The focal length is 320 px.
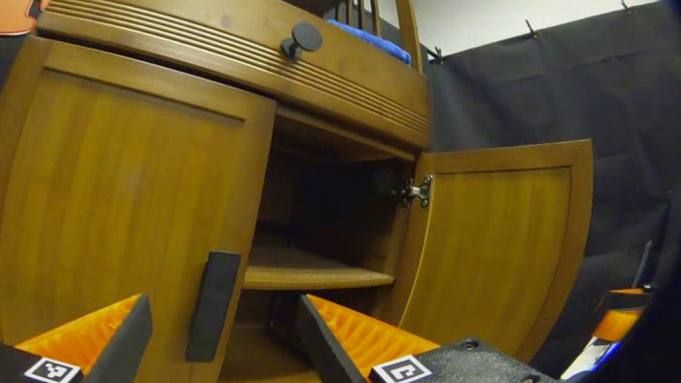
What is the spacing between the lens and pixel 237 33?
27.8 cm

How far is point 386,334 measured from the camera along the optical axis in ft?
0.39

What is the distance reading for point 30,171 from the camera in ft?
0.53

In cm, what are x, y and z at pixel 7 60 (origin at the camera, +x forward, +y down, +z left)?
(30.3, -30.1, 67.2)

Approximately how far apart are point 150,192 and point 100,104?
0.10 m

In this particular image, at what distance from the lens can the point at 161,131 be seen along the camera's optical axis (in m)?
0.24

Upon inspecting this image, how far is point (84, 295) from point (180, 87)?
25.1 cm

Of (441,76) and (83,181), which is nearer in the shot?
(83,181)

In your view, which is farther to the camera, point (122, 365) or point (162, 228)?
point (162, 228)

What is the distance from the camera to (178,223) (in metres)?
0.26

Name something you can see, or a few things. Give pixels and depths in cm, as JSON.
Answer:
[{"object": "round black knob", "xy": [305, 35], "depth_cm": 29.7}, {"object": "black vertical handle", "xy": [212, 305], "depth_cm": 27.0}, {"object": "brown wooden shoe cabinet", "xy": [231, 74], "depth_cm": 27.3}]

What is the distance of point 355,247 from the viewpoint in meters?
0.56

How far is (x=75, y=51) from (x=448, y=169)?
0.49 metres

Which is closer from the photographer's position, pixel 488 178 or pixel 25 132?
pixel 25 132

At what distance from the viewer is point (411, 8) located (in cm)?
54.9

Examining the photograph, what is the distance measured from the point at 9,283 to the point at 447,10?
2.47m

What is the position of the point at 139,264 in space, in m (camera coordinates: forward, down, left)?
(0.240, 0.086, 0.179)

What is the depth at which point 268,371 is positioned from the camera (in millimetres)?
504
